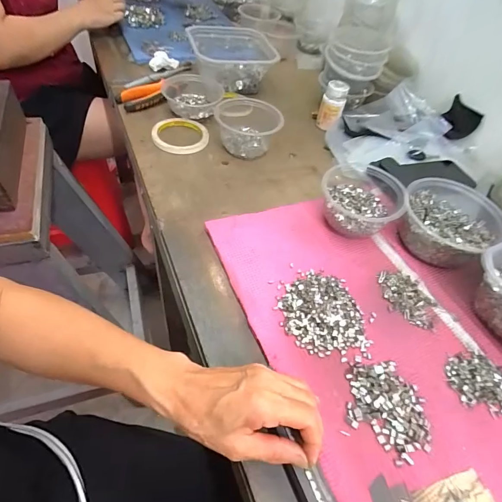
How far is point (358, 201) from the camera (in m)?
0.457
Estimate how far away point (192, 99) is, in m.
0.626
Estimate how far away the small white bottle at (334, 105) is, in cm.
65.7
